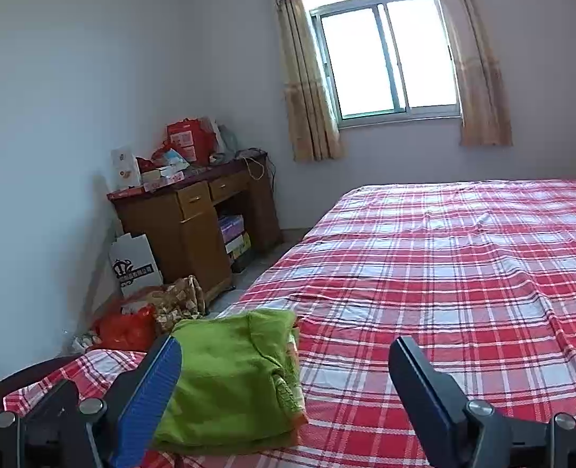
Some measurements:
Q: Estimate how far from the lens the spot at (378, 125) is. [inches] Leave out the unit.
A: 87.2
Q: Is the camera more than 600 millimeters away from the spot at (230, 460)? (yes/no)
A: no
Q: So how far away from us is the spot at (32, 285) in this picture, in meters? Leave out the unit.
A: 1.328
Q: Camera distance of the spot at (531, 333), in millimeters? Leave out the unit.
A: 395
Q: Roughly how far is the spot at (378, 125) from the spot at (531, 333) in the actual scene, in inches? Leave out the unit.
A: 81.2
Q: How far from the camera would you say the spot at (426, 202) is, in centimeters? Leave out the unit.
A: 118.1
